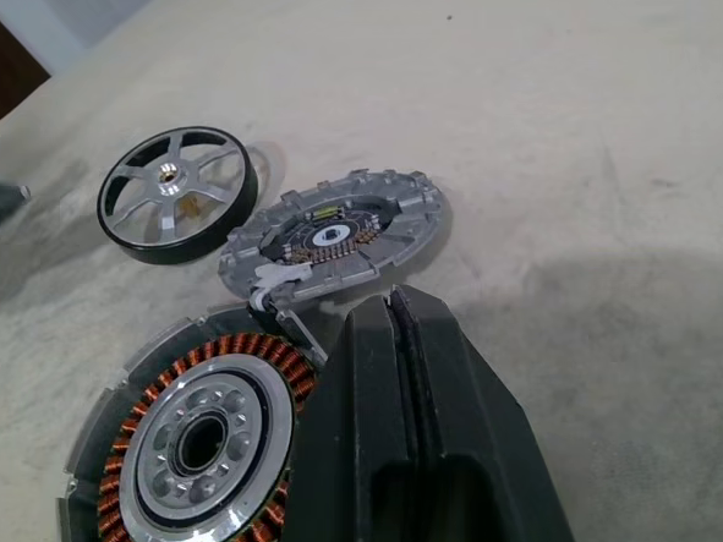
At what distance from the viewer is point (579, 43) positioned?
0.216m

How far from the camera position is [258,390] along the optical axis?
0.470 feet

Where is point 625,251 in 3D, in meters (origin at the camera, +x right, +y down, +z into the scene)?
(0.080, -0.006, 0.148)

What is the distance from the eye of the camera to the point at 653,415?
11.9 centimetres

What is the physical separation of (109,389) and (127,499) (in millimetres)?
39

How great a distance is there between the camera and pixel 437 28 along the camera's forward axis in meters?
0.279

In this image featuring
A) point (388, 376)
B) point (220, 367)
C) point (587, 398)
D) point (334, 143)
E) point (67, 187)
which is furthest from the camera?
point (67, 187)

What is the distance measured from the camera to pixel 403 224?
17.0 centimetres

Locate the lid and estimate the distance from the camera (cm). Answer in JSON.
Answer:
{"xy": [335, 233], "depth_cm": 18.7}

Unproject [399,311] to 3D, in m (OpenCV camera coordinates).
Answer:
(0.007, 0.007, 0.086)

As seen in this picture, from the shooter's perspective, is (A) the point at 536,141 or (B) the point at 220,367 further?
(A) the point at 536,141

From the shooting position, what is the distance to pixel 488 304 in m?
0.156

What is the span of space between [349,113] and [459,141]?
0.077m

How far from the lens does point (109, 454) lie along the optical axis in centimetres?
15.2

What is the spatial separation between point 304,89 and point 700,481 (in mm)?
275

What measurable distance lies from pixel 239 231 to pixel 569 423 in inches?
5.56

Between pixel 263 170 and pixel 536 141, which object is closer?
pixel 536 141

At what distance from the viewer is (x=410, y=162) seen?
21.7cm
